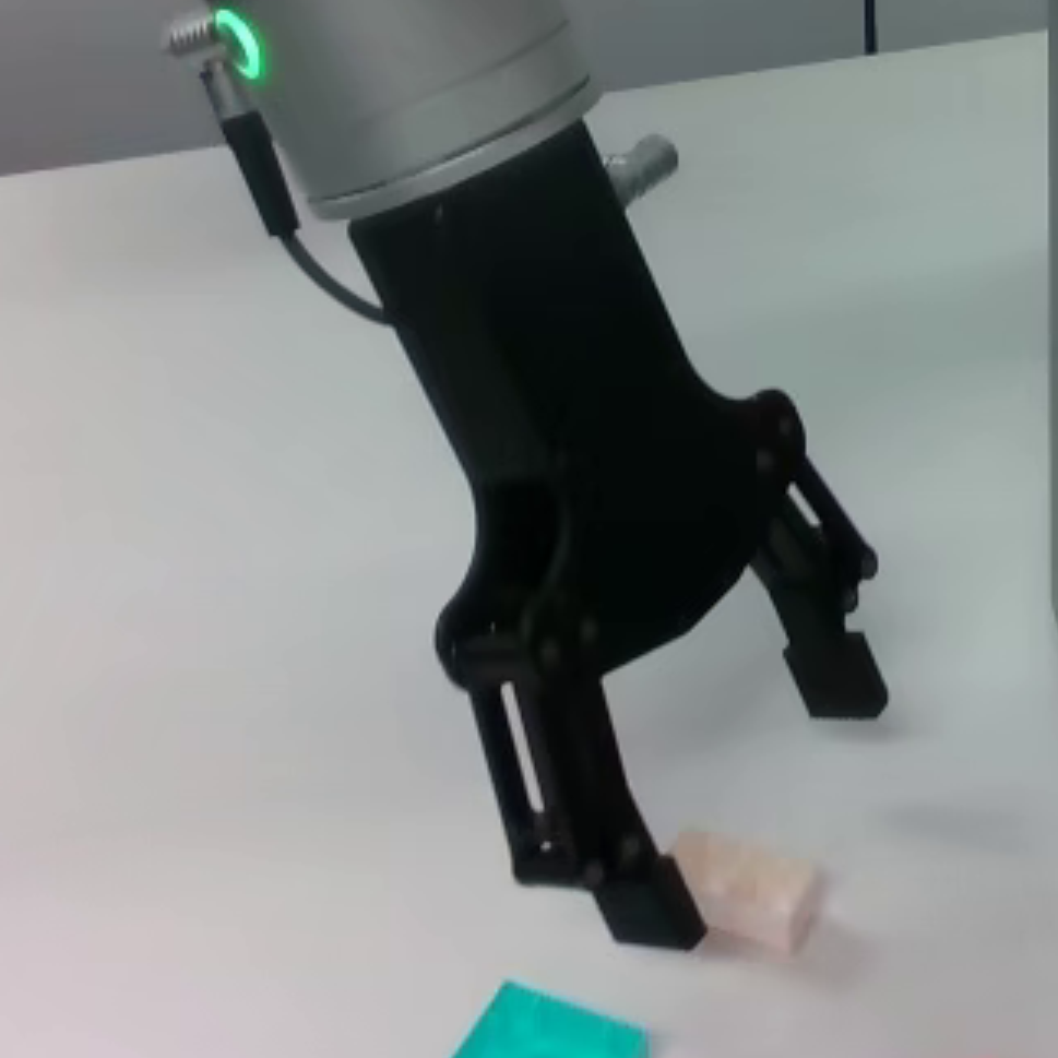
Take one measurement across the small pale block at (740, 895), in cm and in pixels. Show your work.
True size ≈ 1.9 cm
Opposite edges: (730, 930), (755, 845)
Size in the image = √((755 − 730)² + (930 − 845)²) = 89 px
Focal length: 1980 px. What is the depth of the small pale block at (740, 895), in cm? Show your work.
Depth = focal length × true size ÷ size in the image = 1980 × 1.9 ÷ 89 = 42.3 cm
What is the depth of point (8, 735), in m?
0.470
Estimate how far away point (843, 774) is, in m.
0.448
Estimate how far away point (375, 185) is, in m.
0.319
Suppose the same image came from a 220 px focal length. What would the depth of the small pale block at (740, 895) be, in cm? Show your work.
Depth = focal length × true size ÷ size in the image = 220 × 1.9 ÷ 89 = 4.7 cm
